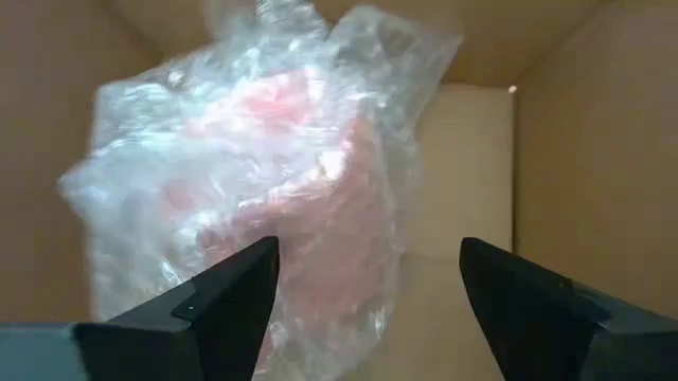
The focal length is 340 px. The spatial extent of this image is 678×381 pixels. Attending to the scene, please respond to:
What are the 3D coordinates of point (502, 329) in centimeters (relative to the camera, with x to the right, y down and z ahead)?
(4.0, 3.4, 8.4)

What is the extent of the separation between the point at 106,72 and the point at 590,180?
272 mm

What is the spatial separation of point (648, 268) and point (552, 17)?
0.132m

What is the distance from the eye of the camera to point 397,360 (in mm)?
224

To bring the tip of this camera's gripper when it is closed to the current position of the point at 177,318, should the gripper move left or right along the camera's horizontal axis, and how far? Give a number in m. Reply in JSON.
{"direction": "left", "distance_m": 0.038}

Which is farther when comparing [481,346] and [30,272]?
[481,346]

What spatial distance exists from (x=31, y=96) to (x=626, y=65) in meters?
0.273

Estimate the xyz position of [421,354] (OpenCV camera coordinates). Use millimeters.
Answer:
(52, 106, 225)

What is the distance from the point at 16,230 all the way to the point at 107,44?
11.4 cm

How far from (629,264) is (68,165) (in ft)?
0.898

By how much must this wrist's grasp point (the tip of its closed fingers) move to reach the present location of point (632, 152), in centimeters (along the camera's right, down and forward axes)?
(11.6, -3.7, 3.7)

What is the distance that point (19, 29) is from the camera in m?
0.153

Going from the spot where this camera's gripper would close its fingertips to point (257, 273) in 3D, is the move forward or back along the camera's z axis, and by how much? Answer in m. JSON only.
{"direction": "back", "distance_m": 0.024}

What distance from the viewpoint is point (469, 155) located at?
24.4 centimetres

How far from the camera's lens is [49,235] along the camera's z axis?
17.1 cm

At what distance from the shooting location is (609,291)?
0.506 ft

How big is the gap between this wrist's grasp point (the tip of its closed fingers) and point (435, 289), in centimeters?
14.1

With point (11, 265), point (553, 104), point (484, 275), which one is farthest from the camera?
point (553, 104)

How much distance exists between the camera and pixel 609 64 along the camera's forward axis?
0.161 meters

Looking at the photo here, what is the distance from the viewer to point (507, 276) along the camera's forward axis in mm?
81

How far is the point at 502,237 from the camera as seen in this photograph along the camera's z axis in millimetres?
236

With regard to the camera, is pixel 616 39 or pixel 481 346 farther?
pixel 481 346

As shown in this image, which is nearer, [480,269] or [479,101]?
[480,269]

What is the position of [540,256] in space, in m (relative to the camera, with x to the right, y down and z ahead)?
(0.121, 0.038, 0.207)

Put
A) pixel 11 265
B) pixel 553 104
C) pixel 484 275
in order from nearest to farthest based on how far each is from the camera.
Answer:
pixel 484 275
pixel 11 265
pixel 553 104

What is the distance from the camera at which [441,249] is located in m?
0.235

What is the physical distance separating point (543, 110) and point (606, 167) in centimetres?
6.5
